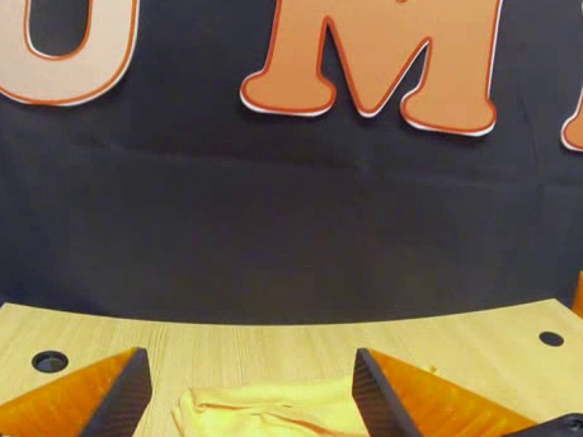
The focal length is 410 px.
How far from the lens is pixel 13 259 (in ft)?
1.763

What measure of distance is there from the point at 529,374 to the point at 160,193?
0.666 meters

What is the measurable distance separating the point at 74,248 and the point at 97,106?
24.9cm

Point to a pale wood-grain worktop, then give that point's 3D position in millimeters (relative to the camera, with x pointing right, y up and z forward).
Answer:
(532,360), at (424, -286, 579)

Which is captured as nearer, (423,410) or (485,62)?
(423,410)

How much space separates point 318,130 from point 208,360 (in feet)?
1.334

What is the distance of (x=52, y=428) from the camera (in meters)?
0.096

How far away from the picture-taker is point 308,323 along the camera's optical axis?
0.677 m

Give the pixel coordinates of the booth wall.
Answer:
(253, 228)

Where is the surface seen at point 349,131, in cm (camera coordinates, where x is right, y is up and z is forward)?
(8.2, 13.4, 54.0)

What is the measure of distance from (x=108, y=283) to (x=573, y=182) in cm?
84.3

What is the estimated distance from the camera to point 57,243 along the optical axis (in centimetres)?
54.5

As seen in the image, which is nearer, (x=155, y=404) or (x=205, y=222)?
(x=155, y=404)

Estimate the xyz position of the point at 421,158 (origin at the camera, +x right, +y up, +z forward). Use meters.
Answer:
(0.193, 0.098, 0.575)

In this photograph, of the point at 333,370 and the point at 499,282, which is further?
the point at 499,282

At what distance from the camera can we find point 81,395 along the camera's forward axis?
12.0 centimetres

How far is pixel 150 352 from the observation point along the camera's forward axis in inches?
21.88

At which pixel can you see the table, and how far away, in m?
(253, 352), 0.594 m

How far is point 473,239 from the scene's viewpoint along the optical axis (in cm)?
66.2

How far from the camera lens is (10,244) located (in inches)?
20.72
